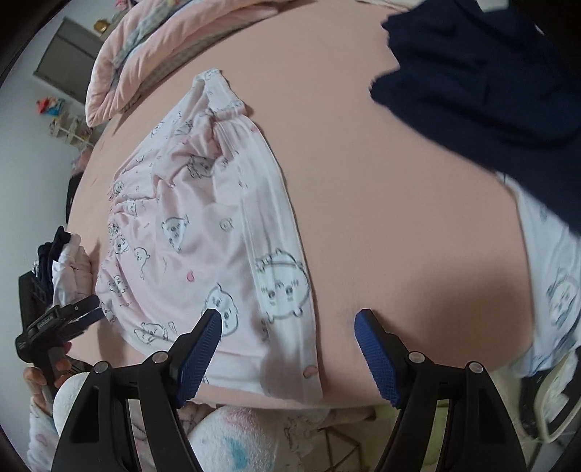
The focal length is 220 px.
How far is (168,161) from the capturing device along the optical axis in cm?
20.1

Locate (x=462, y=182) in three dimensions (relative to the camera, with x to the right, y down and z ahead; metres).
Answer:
(0.110, -0.044, 0.108)

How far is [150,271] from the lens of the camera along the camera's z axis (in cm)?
20.9

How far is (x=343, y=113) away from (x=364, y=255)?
126 millimetres

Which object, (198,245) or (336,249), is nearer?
(336,249)

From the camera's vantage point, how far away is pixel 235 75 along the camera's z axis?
0.277m

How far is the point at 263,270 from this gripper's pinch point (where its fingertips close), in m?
0.036

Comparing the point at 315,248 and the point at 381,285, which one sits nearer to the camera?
the point at 381,285

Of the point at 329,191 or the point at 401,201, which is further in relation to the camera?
the point at 329,191

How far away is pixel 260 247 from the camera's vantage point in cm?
15.3

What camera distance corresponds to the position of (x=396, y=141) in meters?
0.135

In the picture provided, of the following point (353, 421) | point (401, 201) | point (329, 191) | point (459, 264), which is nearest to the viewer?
point (459, 264)

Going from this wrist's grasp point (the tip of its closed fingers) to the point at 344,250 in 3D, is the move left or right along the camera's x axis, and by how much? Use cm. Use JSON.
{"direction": "right", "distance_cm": 3.1}

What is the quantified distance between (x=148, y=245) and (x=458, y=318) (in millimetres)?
294

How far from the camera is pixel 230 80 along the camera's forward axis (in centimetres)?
27.8

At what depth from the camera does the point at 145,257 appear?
0.727 ft

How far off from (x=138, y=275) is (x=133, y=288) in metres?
0.020

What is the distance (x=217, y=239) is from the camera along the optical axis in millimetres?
166

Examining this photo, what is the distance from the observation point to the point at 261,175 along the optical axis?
172mm

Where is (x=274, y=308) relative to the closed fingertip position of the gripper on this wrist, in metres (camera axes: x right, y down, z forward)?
(-0.011, 0.000, 0.009)

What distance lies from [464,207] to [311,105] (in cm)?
16.2

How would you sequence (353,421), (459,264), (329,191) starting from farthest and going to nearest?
1. (353,421)
2. (329,191)
3. (459,264)

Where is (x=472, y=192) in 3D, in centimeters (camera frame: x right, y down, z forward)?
(11.5, -3.7, 10.3)

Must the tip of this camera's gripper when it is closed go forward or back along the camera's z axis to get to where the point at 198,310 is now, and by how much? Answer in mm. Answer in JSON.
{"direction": "forward", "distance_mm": 37}

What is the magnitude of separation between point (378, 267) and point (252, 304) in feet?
0.280

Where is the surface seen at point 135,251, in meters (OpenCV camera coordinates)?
(-0.200, 0.001, 0.237)

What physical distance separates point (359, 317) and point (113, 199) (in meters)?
0.482
